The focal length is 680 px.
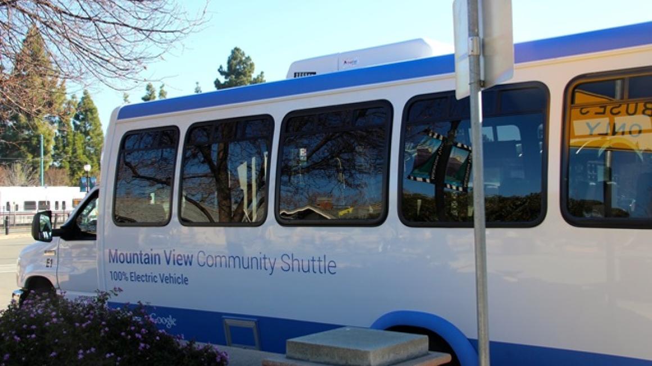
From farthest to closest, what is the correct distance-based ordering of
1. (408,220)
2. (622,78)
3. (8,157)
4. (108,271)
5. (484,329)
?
(8,157), (108,271), (408,220), (622,78), (484,329)

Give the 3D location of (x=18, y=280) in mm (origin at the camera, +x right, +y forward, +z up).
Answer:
(-3896, 8578, -1244)

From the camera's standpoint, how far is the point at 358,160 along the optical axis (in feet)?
18.1

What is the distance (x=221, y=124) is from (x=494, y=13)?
359cm

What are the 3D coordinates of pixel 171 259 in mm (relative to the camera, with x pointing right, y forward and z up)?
(-1528, 6672, -757)

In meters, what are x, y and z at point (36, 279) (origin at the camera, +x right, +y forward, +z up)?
(-3.63, 8.50, -1.21)

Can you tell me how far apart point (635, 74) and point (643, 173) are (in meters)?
0.62

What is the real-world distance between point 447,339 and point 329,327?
107 cm

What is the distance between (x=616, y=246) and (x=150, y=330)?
11.3 ft

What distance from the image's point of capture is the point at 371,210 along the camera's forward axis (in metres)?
5.36

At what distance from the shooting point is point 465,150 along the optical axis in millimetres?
4953

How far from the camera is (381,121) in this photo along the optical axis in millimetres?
5402

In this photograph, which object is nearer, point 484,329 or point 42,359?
point 484,329

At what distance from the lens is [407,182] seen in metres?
5.19

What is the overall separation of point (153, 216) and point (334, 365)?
403cm

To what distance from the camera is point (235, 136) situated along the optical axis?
640 cm

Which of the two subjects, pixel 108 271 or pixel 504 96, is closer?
pixel 504 96

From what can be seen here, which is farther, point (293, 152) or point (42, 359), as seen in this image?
point (293, 152)

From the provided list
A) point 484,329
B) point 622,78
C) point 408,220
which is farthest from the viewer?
point 408,220

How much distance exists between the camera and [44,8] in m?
7.54

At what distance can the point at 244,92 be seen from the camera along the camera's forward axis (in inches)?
250

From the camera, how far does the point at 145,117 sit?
282 inches

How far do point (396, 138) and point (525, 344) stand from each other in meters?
1.79
